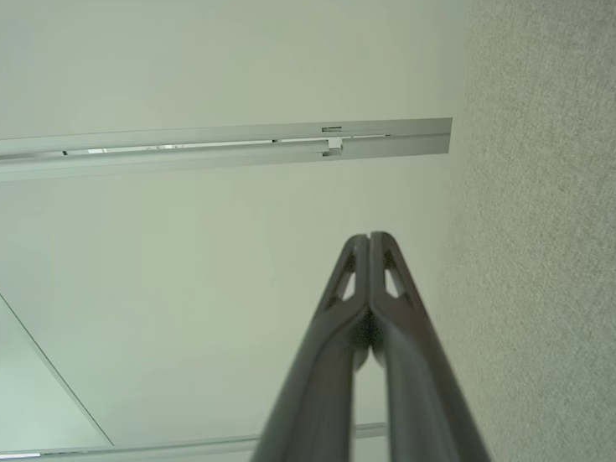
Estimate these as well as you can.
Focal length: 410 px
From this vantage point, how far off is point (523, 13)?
8.7 in
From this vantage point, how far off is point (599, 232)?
6.7 in
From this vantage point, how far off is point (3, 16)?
26.1 in
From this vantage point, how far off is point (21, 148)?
30.6 in
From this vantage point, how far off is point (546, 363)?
9.0 in
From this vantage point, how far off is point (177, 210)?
33.8 in
